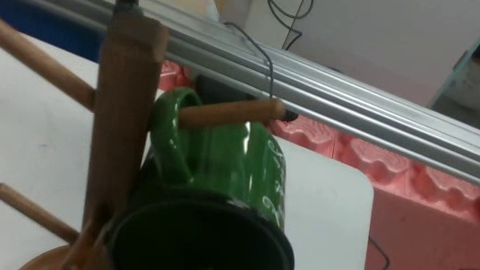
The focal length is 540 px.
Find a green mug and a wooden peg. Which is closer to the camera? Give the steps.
Green mug: at (226, 203), depth ~ 22.8 cm
Wooden peg: at (3, 191), depth ~ 31.0 cm
Compare the depths: 22.8 < 31.0
Answer: green mug
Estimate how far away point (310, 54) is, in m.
0.969
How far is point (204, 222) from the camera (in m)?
0.281
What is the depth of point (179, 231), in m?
0.283
